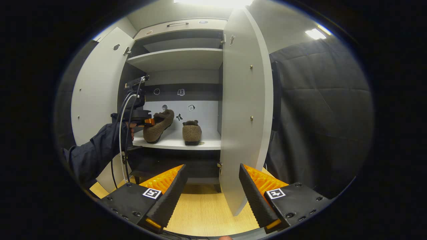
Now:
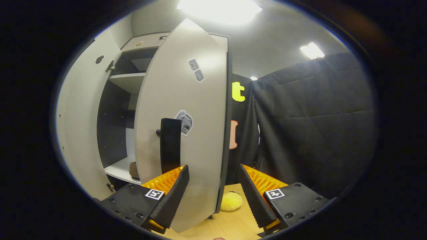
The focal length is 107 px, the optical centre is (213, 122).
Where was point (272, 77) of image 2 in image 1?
[279, 54]
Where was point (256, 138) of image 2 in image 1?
hidden
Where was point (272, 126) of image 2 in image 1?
[283, 99]
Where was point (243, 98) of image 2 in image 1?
hidden
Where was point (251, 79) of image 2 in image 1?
hidden
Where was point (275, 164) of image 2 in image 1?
[287, 137]
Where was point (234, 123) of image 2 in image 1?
hidden
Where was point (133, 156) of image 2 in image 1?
hidden
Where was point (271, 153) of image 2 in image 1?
[283, 126]
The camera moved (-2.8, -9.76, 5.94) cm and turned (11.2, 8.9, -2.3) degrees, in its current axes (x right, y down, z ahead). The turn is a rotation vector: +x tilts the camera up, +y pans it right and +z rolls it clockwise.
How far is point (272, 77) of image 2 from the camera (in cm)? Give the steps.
Match in image 1: (279, 54)
Lens distortion: too large to triangulate
Estimated depth ≈ 97.2 cm
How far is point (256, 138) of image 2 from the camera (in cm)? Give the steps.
Match in image 1: hidden, so can't triangulate
Estimated depth ≈ 109.0 cm
